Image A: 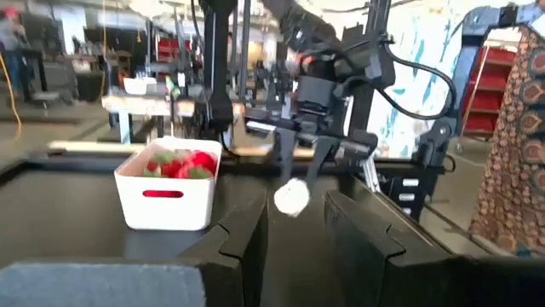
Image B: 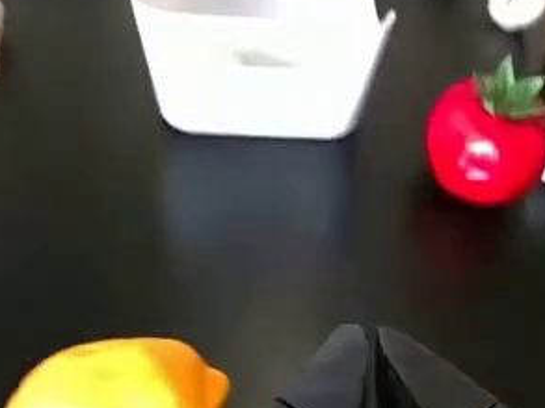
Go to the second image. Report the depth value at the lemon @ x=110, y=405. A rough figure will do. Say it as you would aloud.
twenty-one centimetres
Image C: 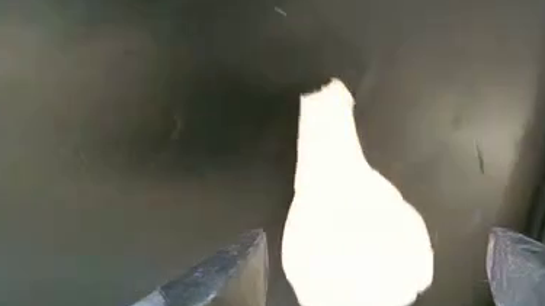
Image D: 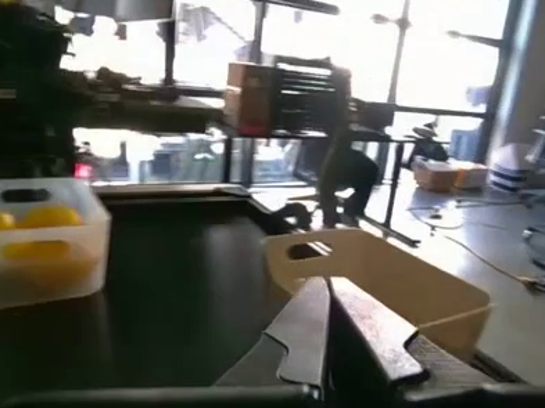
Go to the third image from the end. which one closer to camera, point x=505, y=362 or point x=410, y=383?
point x=410, y=383
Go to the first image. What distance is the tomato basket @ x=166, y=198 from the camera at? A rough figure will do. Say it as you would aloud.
thirty-eight centimetres
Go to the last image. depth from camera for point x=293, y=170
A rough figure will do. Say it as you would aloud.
three hundred sixty-eight centimetres
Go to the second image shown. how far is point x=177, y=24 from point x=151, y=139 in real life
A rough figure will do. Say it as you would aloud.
eight centimetres
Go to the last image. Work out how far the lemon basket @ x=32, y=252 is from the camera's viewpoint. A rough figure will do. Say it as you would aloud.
forty-three centimetres
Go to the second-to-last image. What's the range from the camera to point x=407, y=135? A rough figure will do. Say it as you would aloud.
fifteen centimetres
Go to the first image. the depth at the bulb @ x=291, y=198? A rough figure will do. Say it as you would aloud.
thirty-four centimetres
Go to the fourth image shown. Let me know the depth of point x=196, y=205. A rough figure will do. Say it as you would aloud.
seventy-nine centimetres
